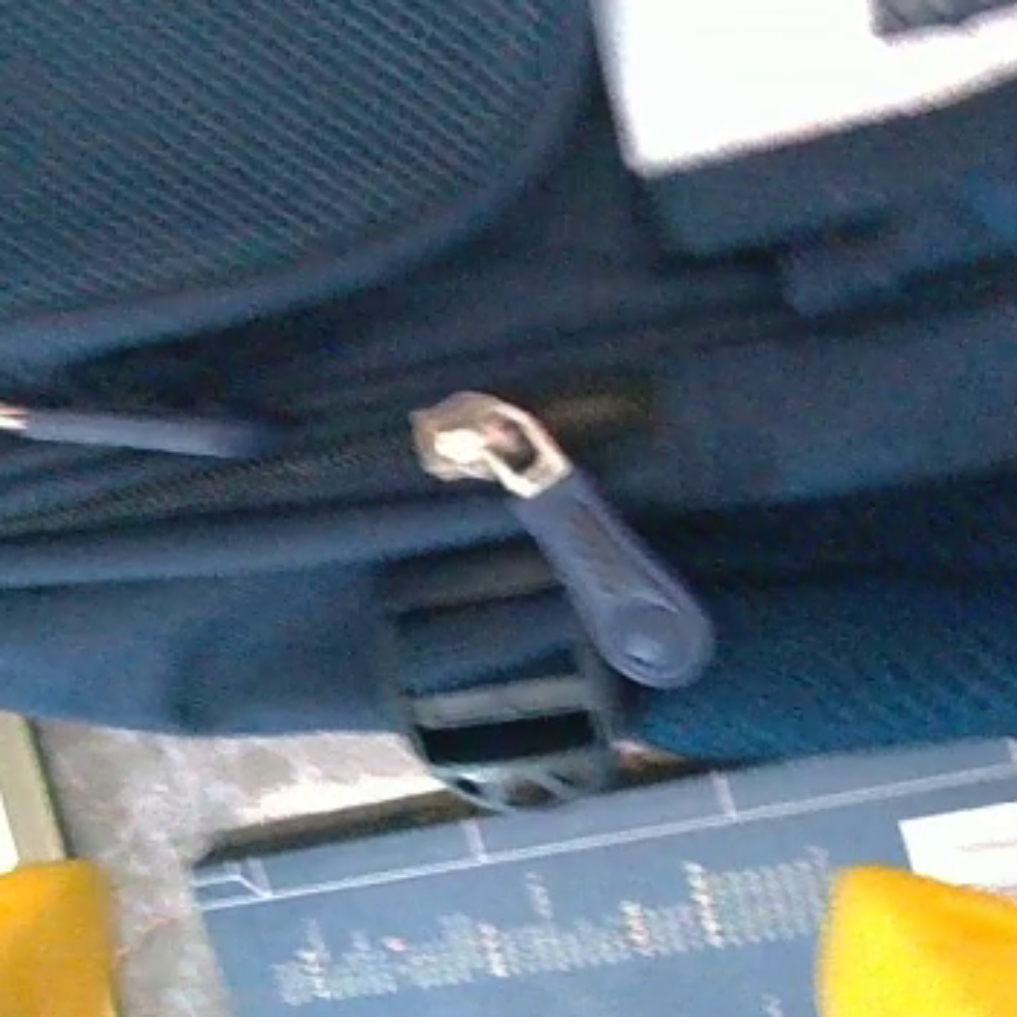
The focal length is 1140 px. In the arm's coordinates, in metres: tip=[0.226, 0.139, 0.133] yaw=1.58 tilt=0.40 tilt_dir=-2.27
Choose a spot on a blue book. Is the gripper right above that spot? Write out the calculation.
Blue book: at (557, 1001)
Where the gripper would land: (608, 684)
Offset right in the picture: about -0.019 m
Offset up in the picture: about -0.086 m
Picture right, in the arm's axes = (cos(yaw), sin(yaw)) = (cos(1.58), sin(1.58)) = (-0.009, 1.000)
Picture up, in the arm's axes = (-sin(yaw), cos(yaw)) = (-1.000, -0.009)
Move = offset right * picture right + offset up * picture up = -0.019 * (-0.009, 1.000) + (-0.086) * (-1.000, -0.009) = (0.086, -0.018) m
New position = tip + move = (0.226, 0.139) + (0.086, -0.018) = (0.312, 0.121) m
Distance to move = sqrt(0.086^2 + (-0.018)^2) = 0.088 m
Lined up (within 0.02 m)? 0.088 >= 0.02, so no
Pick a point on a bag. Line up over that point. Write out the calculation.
Bag: at (172, 181)
Where the gripper would land: (608, 684)
Offset right in the picture: about -0.049 m
Offset up in the picture: about 0.062 m
Picture right, in the arm's axes = (cos(yaw), sin(yaw)) = (cos(1.58), sin(1.58)) = (-0.009, 1.000)
Picture up, in the arm's axes = (-sin(yaw), cos(yaw)) = (-1.000, -0.009)
Move = offset right * picture right + offset up * picture up = -0.049 * (-0.009, 1.000) + 0.062 * (-1.000, -0.009) = (-0.062, -0.050) m
New position = tip + move = (0.226, 0.139) + (-0.062, -0.050) = (0.164, 0.089) m
Distance to move = sqrt((-0.062)^2 + (-0.050)^2) = 0.080 m
Lined up already (within 0.02 m)? 0.080 >= 0.02, so no
